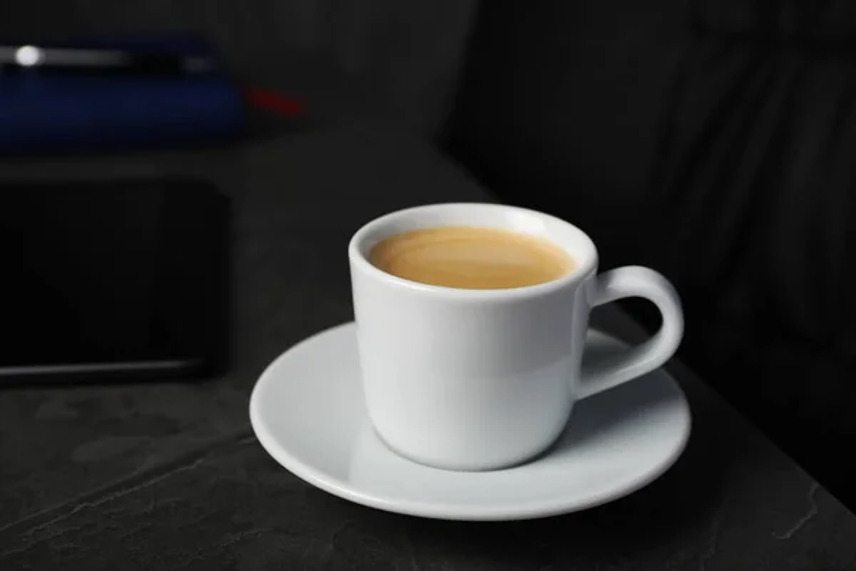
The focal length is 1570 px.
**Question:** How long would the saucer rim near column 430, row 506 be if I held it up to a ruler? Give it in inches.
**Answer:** 4.0

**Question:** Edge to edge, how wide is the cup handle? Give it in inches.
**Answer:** 1.0

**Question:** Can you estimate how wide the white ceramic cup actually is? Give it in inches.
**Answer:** 2.8

